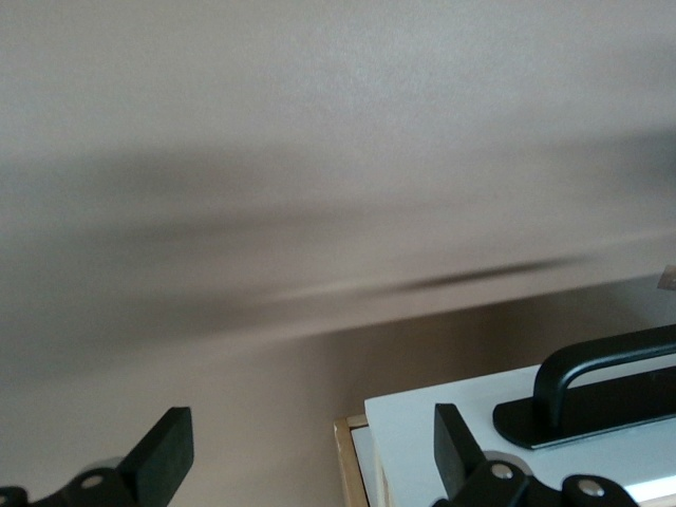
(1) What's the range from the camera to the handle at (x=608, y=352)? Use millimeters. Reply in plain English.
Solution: Roughly 190 mm from the viewpoint.
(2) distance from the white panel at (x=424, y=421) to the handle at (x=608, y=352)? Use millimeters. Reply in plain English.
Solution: Roughly 94 mm in a straight line.
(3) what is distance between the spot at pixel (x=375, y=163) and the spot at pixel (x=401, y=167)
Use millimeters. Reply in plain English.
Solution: That's roughly 20 mm.
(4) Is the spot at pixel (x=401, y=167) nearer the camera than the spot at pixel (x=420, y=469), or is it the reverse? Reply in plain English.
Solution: The spot at pixel (x=420, y=469) is the nearer one.
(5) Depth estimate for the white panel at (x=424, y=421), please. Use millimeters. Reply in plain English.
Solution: Roughly 209 mm from the viewpoint.
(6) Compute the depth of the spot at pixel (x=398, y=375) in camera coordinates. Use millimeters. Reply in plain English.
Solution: The spot at pixel (x=398, y=375) sits about 352 mm away.
